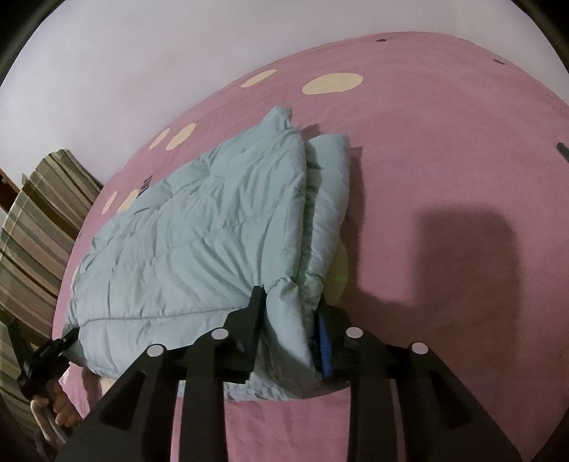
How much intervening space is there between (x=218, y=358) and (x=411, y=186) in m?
0.17

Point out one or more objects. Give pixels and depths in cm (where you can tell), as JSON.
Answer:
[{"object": "pink bedspread", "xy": [444, 141], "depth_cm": 15.3}, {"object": "pale blue puffer jacket", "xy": [195, 231], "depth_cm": 16.9}, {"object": "white wall", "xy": [124, 53]}]

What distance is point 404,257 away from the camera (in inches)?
4.96

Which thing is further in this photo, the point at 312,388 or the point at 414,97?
the point at 414,97

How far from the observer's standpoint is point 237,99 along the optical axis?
43.7 centimetres

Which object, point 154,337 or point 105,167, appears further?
point 105,167

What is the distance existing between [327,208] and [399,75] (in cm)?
31.4

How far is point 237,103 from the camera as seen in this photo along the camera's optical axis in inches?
16.44

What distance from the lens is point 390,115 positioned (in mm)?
200

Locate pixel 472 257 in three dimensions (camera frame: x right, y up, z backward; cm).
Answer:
(11.9, -1.2, -10.1)

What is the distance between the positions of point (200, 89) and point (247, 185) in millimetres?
730

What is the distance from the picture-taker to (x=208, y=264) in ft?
0.48

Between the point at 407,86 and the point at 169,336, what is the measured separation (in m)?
0.40

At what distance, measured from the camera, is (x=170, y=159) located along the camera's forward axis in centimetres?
42.2

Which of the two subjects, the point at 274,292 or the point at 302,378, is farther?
the point at 274,292

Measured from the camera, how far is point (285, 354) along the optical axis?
9.0 cm

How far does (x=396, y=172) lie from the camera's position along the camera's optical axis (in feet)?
0.52

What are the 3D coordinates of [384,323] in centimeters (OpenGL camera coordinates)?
(5.7, -4.9, -11.2)
